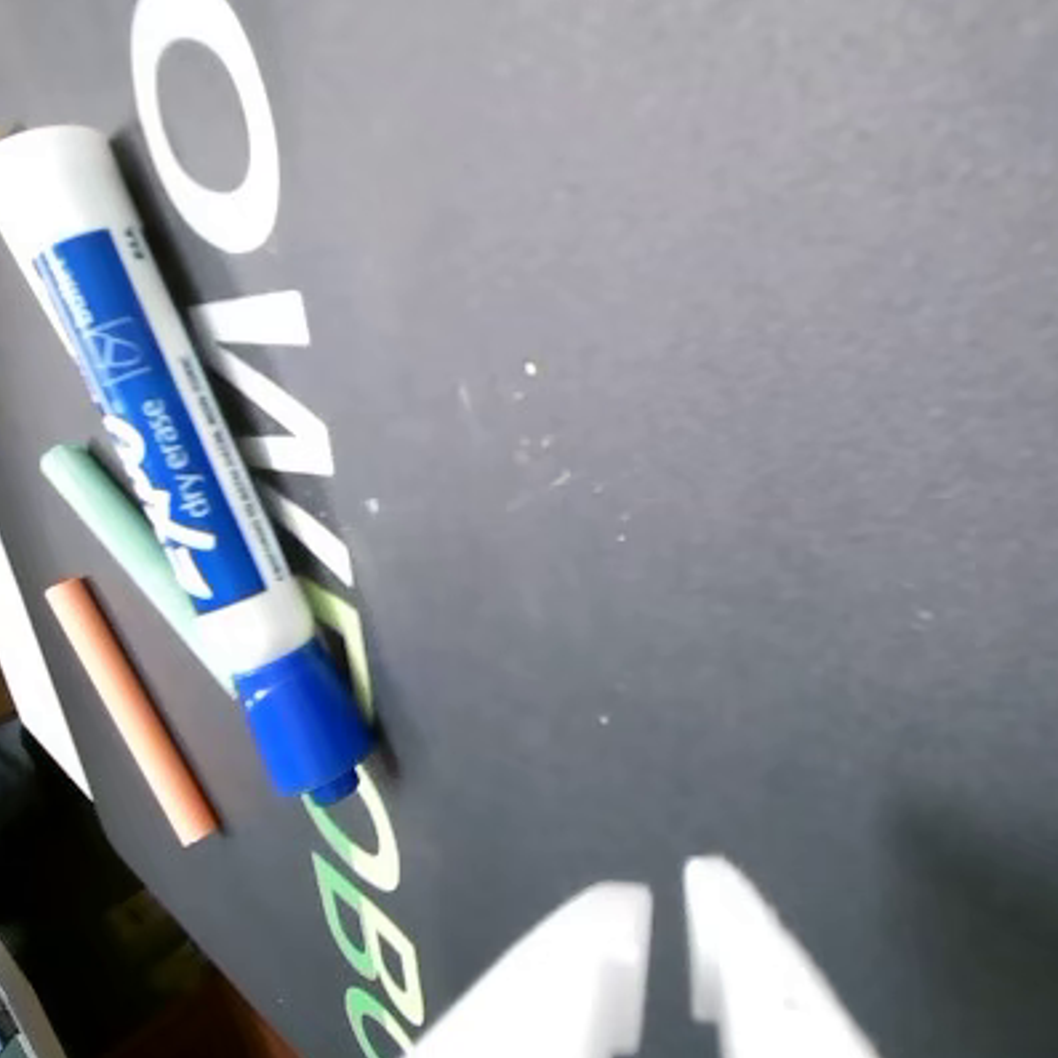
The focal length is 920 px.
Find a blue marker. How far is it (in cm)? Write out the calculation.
Location: (51, 187)
Opposite edges: (24, 131), (349, 791)
Size in the image = sqrt((349 - 24)^2 + (791 - 131)^2) = 736 px
Physical size: about 12.1 cm
Distance = focal length * physical size / size in the image = 920 * 12.1 / 736 = 15.1 cm
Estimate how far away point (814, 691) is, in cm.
9.6
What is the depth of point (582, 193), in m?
0.093
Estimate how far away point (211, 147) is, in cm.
13.7
